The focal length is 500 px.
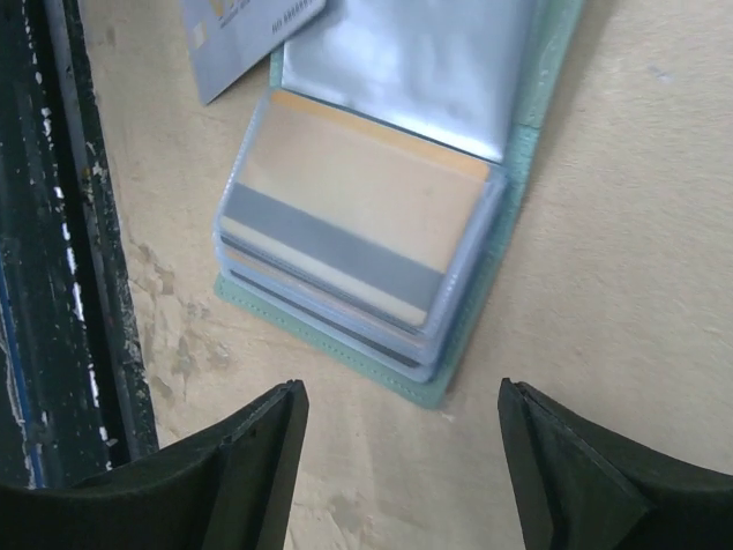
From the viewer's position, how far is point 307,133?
0.175 m

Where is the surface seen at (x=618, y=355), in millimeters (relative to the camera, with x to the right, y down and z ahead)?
(79, 25, 150)

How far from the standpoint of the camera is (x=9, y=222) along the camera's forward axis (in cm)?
28.8

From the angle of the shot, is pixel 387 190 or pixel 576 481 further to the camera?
pixel 387 190

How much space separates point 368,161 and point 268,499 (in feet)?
0.342

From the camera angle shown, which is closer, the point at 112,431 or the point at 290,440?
the point at 290,440

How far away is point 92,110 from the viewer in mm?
256

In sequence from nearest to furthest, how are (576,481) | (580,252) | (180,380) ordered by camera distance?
1. (576,481)
2. (580,252)
3. (180,380)

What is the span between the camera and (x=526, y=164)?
5.95 inches

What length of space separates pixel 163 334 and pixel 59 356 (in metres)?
0.077

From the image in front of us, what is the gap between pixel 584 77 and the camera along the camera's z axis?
0.483 ft

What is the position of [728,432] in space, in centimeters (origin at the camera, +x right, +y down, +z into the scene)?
(10.7, 4.6, 13.7)

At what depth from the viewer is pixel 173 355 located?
0.806 feet

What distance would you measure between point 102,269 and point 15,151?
82mm

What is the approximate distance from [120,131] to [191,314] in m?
0.094

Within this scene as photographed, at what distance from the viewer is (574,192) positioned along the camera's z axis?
0.152 m

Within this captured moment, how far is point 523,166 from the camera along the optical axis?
0.150 m

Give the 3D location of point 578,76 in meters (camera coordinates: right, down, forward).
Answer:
(0.065, -0.061, 0.148)

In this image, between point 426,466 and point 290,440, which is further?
point 426,466

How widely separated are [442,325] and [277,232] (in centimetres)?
6.6

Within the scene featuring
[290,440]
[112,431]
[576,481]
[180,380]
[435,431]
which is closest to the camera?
[576,481]

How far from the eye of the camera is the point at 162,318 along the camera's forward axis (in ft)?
0.811

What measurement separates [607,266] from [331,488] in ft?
0.461
